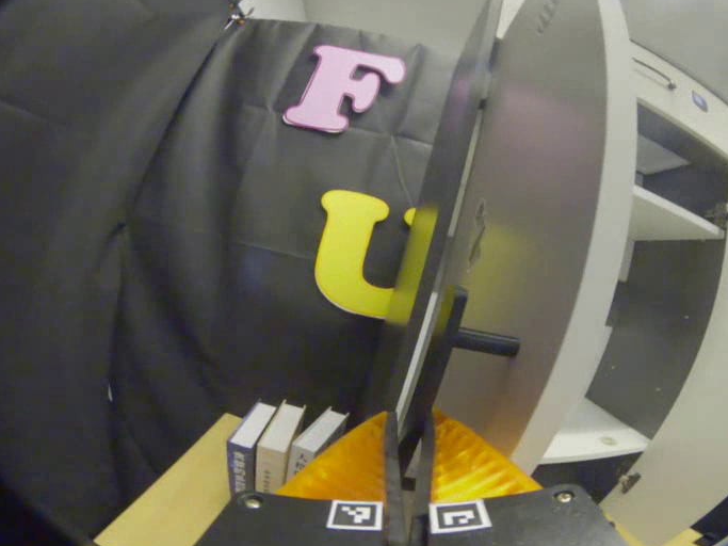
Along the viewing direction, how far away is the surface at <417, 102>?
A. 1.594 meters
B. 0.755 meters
B
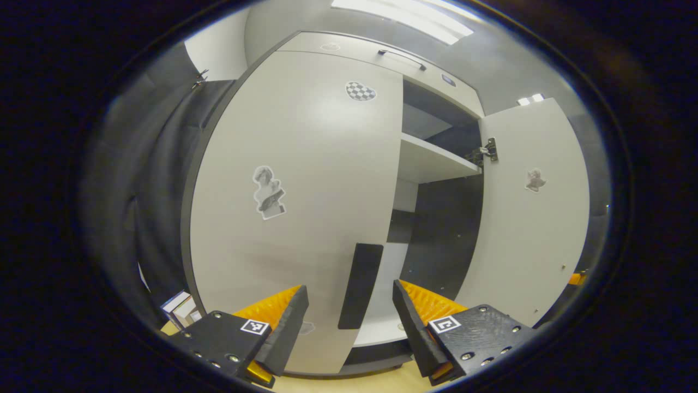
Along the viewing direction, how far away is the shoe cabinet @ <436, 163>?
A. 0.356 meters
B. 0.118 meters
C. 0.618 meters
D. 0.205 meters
A
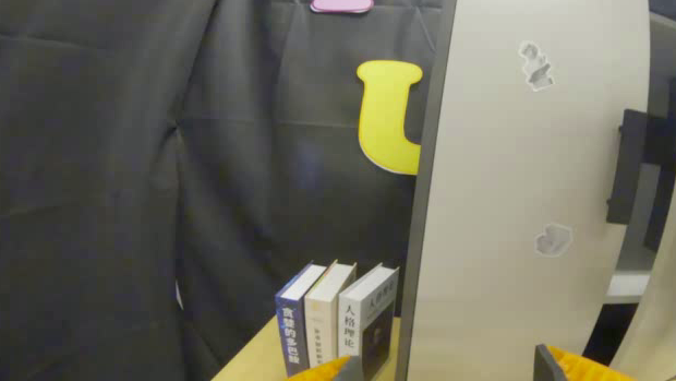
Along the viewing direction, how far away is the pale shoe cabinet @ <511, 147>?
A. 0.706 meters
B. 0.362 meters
B
